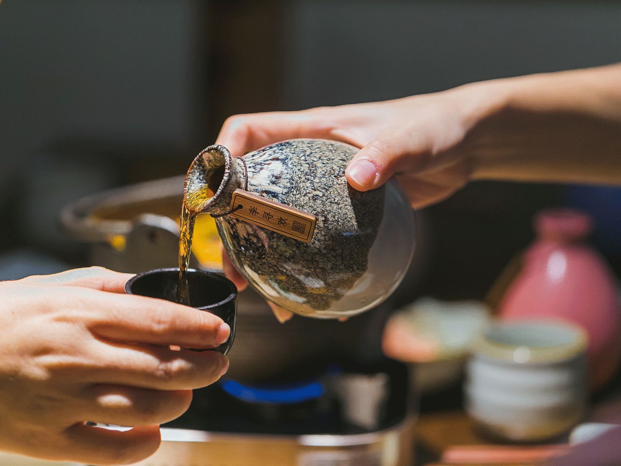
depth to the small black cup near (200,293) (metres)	0.507
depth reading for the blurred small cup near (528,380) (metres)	0.739
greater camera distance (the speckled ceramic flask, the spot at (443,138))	spot at (443,138)
